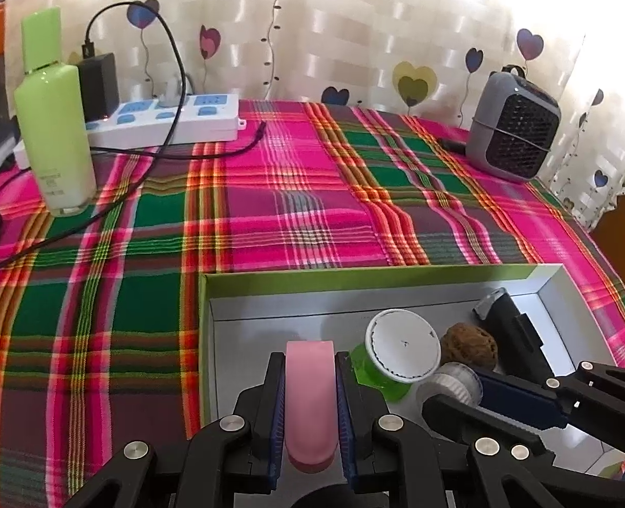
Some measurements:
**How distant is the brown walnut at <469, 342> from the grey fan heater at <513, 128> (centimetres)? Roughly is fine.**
29

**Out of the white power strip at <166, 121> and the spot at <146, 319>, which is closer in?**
spot at <146, 319>

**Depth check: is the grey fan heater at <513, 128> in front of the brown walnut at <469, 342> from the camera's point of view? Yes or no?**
No.

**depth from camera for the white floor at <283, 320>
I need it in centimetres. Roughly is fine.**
15

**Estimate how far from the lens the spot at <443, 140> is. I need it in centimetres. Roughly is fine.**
38

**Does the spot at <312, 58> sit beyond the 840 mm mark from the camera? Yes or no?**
No.

